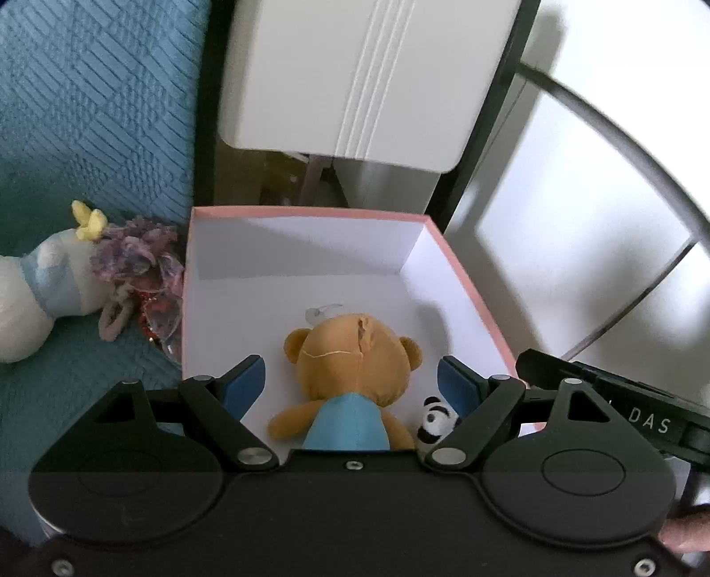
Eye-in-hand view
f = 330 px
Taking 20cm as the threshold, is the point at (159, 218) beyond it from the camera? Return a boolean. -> true
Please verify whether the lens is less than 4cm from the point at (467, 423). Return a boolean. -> false
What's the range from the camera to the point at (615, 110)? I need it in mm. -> 273mm
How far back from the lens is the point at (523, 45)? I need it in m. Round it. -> 0.30m
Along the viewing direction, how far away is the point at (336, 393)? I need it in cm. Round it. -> 29cm
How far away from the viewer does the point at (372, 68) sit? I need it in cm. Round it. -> 30cm
